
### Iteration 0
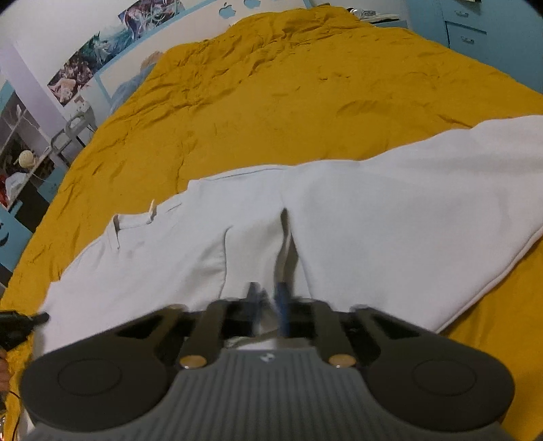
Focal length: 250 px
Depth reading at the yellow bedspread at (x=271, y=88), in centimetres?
47.8 cm

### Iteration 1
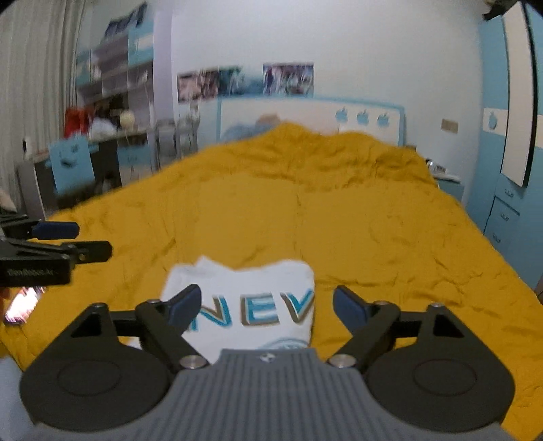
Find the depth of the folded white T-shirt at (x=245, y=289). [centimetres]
47.4 cm
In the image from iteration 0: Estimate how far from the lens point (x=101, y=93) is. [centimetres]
144.3 cm
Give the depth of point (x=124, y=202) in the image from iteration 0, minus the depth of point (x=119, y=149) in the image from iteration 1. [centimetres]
-160.4 cm
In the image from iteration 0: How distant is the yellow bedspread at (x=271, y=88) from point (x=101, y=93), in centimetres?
179.8 cm
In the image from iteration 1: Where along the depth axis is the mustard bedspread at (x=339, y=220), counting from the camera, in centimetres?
75.4 cm
